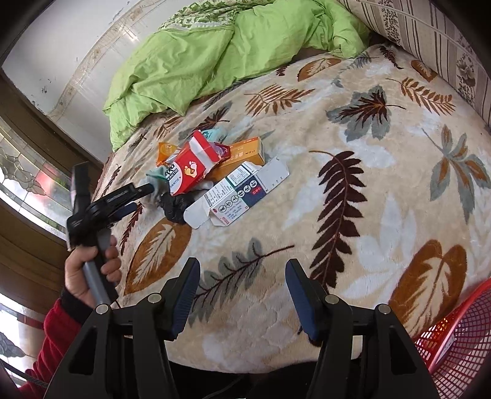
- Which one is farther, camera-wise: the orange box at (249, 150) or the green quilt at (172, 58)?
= green quilt
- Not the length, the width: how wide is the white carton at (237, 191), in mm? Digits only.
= 52
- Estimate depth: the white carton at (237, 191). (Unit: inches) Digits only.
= 9.0
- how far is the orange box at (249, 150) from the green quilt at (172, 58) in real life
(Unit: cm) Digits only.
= 47.3
